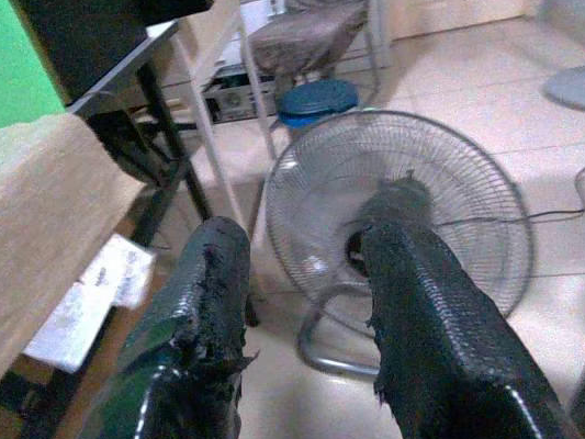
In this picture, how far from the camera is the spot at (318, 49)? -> 135.6 cm
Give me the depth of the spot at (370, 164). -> 70.0 cm
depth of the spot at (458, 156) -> 61.4 cm
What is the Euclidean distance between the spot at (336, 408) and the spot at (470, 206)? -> 46.0 cm
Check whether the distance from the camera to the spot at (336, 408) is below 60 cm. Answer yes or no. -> No
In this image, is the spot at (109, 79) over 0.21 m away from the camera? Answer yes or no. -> Yes
